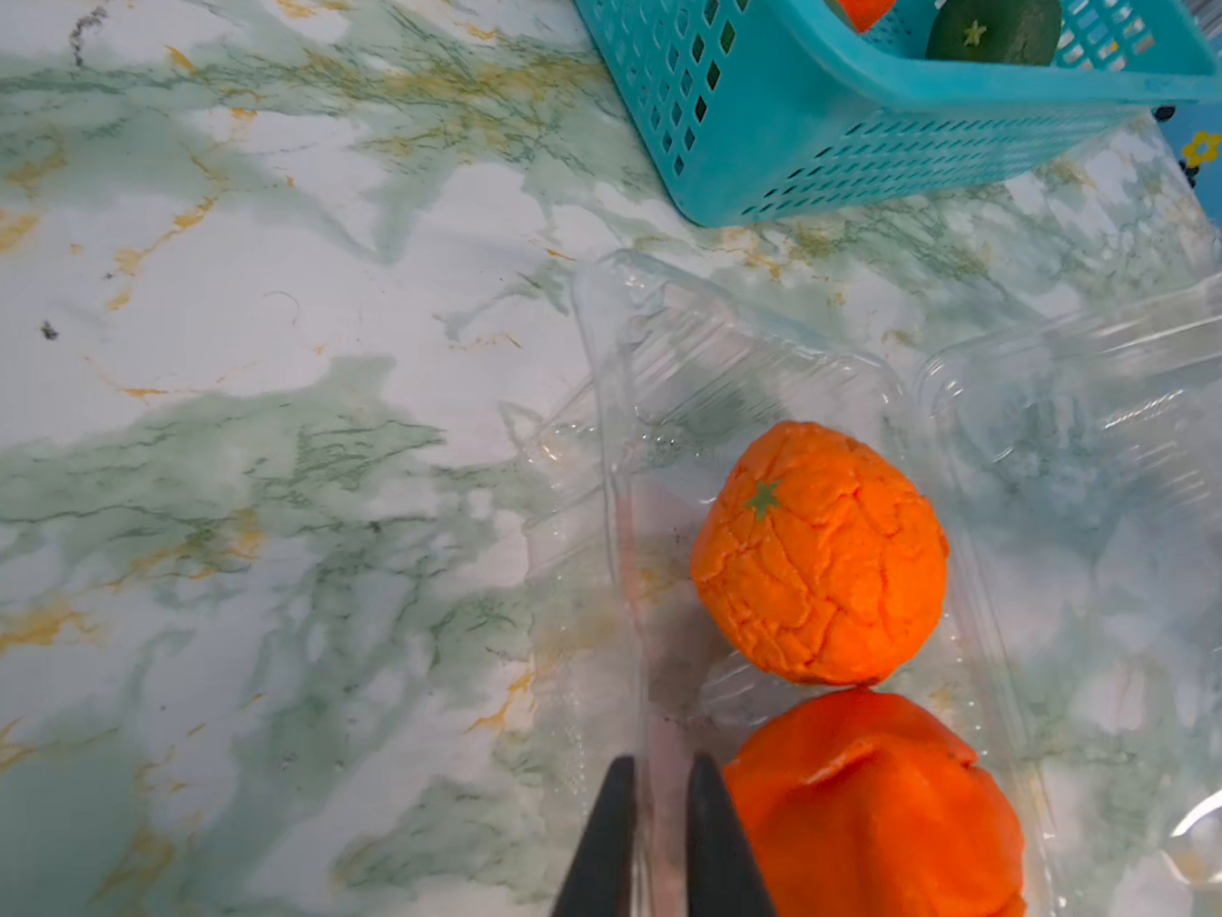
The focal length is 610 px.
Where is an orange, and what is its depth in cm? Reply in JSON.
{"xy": [818, 568], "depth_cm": 14.6}
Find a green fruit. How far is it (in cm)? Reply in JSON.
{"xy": [1000, 19], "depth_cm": 34.8}
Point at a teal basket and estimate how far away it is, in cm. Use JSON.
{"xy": [788, 114], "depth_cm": 19.2}
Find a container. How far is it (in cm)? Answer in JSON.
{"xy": [1206, 663], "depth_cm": 31.7}
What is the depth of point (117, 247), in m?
0.161
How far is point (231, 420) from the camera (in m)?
0.159
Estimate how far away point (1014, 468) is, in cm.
30.3
